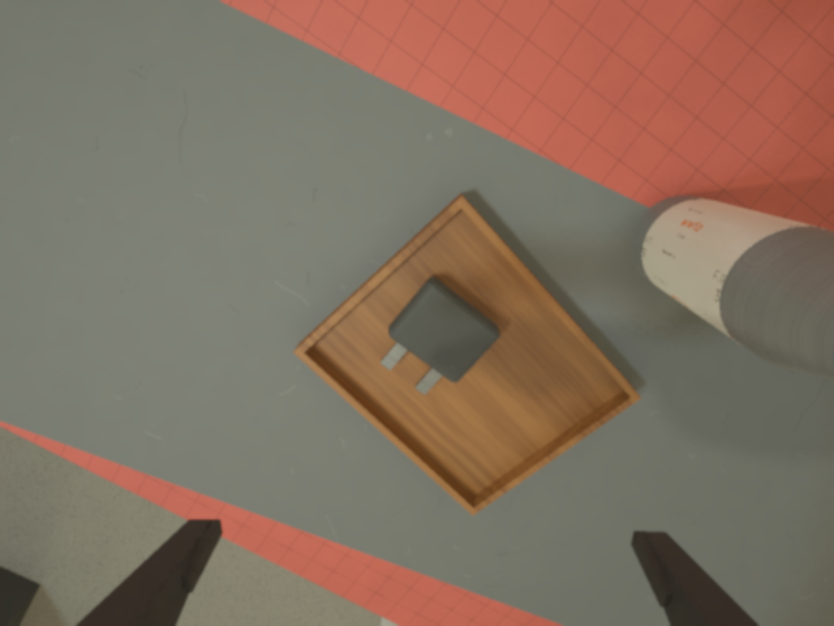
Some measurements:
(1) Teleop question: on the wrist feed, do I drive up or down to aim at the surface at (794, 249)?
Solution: Up, toward the surface at (794, 249).
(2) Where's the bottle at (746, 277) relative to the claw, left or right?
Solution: It's right for the bottle at (746, 277).
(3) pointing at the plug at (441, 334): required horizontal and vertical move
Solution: 6 mm right and 6 mm up in the gripper's own frame.
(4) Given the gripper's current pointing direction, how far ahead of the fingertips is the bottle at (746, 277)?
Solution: That'd be 46 mm.
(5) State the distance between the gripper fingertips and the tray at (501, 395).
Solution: Around 139 mm, I'd say.
